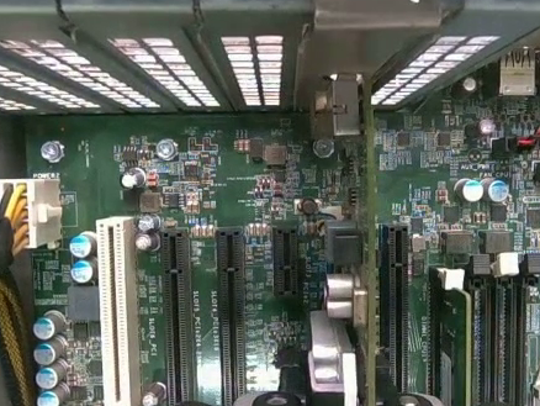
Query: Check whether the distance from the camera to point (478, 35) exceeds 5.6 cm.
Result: Yes.
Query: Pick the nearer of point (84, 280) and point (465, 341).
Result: point (465, 341)
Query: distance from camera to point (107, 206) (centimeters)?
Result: 18.5
